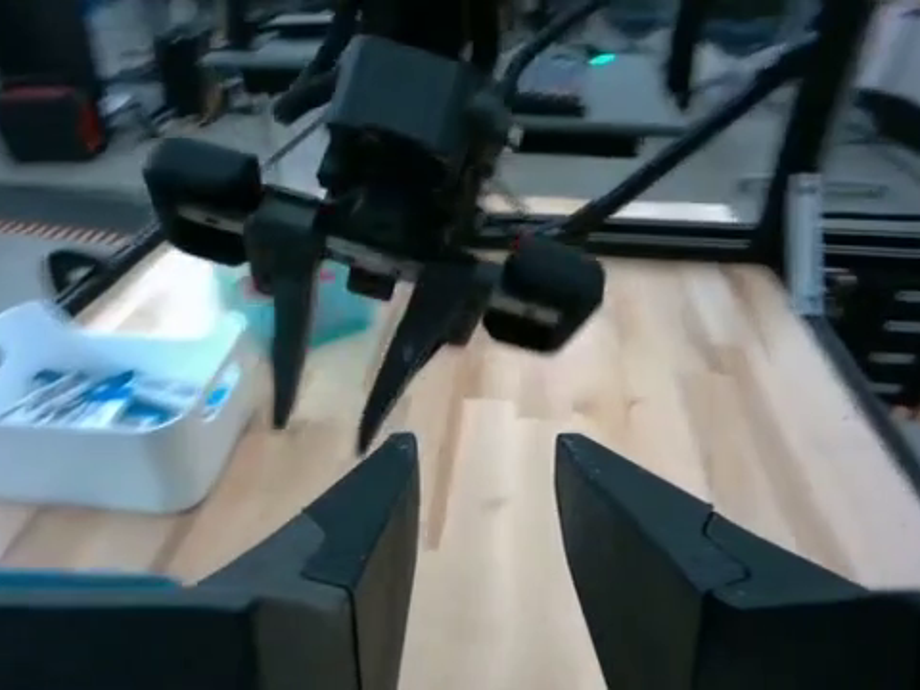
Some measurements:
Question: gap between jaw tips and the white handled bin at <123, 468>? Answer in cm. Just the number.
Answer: 34.6

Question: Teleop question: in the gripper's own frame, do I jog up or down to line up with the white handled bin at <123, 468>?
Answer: down

